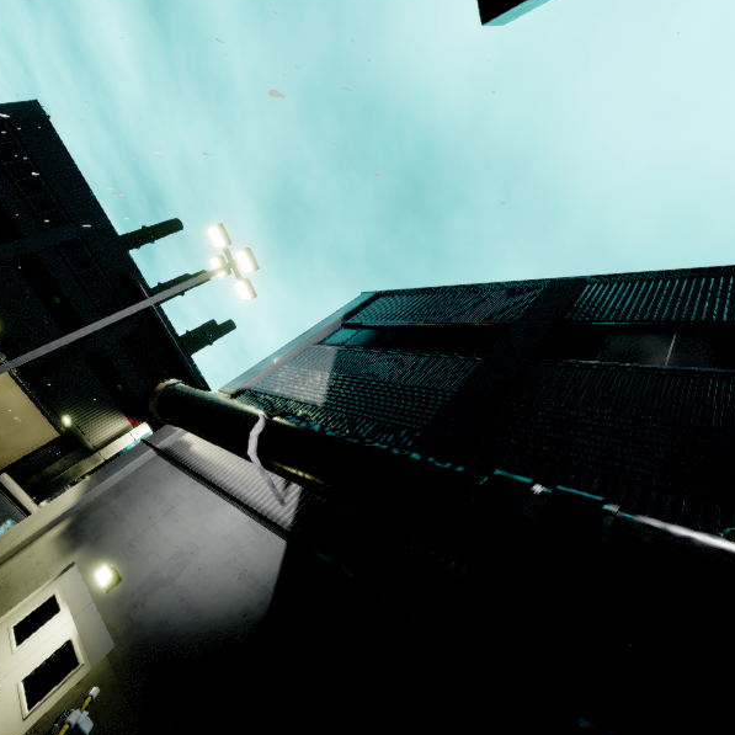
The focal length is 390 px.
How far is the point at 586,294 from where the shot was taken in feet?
34.4

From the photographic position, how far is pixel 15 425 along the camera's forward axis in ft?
41.2

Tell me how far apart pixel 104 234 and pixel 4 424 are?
80.7 ft

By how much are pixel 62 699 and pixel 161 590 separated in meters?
1.57

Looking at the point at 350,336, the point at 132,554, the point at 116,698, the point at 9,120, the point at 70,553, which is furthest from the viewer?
the point at 9,120

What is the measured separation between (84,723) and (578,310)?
10.9 m

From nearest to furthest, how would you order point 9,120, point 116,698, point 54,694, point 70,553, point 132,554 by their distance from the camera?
point 116,698 < point 54,694 < point 132,554 < point 70,553 < point 9,120

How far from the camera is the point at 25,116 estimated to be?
27371mm

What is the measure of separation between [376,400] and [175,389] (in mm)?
5073

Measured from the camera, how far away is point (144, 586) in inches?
268

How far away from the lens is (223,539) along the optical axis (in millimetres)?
7127

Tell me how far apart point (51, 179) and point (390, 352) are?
32.2 m

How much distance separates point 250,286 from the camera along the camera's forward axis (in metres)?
12.7

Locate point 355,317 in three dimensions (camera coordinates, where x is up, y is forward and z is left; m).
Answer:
(1.99, 15.37, 0.46)

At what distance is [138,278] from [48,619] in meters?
31.9

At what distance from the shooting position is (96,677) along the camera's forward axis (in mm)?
5635

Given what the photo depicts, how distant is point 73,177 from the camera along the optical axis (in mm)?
29691

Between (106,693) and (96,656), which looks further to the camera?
(96,656)

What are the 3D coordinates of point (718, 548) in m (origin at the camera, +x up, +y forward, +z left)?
(-1.34, 2.90, -2.60)

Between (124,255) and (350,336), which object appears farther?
(124,255)

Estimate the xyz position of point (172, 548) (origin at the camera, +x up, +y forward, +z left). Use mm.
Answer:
(-3305, 7387, 3553)

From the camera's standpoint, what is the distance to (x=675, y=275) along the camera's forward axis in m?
9.53

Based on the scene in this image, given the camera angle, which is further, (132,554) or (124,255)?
(124,255)
